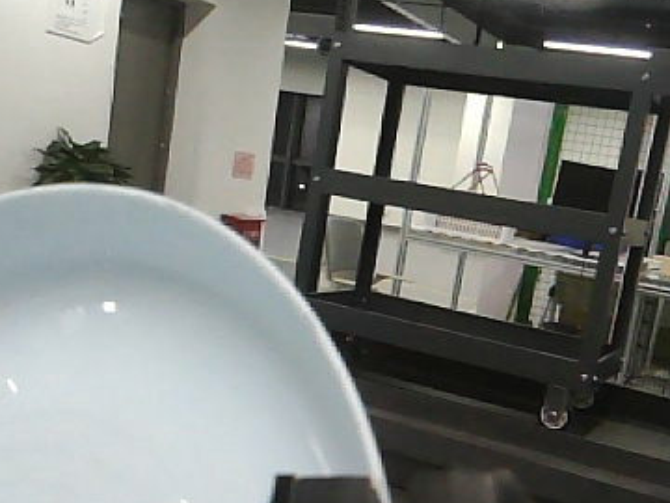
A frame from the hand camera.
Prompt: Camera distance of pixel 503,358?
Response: 165.5cm

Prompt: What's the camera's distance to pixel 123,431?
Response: 18.6cm

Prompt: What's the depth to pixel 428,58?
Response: 180.8cm

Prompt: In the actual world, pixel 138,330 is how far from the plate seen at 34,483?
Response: 3.6cm

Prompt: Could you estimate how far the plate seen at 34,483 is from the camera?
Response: 18.5cm

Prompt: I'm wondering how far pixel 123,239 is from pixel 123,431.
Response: 3.9cm

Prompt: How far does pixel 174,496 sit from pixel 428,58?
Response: 169.8cm

